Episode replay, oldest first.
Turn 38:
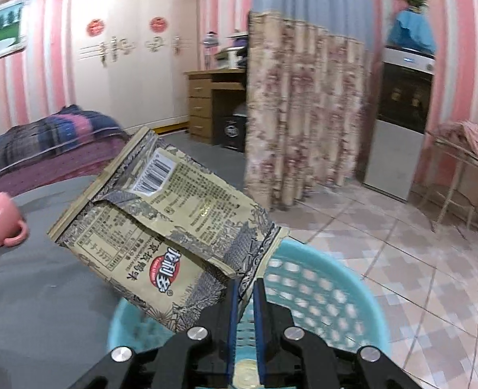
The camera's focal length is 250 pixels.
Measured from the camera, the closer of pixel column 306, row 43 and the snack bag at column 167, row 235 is the snack bag at column 167, row 235.
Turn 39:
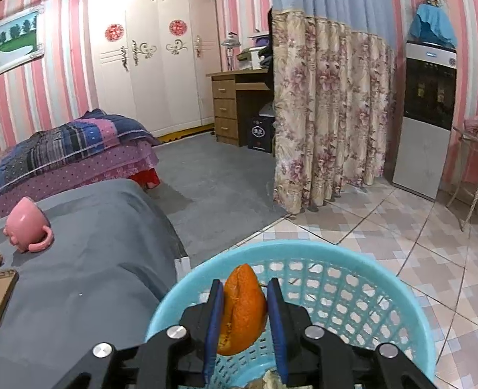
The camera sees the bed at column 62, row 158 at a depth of 100.5 cm.
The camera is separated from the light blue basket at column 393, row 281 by 19.9 cm.
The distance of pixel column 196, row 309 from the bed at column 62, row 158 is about 128.1 cm.
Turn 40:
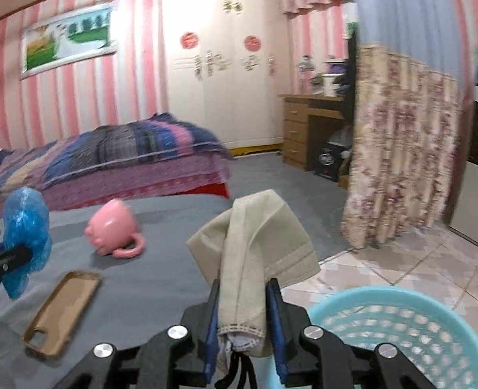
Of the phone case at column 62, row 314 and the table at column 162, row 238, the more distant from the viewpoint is the table.
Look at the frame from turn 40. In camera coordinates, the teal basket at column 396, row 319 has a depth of 24.7 cm.
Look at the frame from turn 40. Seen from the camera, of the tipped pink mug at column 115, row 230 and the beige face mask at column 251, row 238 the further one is the tipped pink mug.
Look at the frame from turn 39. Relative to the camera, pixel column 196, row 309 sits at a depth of 9.1 cm.
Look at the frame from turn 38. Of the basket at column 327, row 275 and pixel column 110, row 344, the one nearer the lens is pixel column 110, row 344.
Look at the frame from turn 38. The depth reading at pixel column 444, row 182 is 134.2 cm.
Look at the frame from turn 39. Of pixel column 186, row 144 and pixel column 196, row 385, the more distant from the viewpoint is pixel column 186, row 144.
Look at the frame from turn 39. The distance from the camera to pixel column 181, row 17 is 233.6 cm.
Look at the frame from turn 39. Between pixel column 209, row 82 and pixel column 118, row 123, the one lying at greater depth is pixel column 209, row 82.
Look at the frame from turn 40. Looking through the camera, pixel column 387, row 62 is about 74.9 cm away.
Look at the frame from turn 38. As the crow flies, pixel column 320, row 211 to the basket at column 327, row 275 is 109.8 cm.
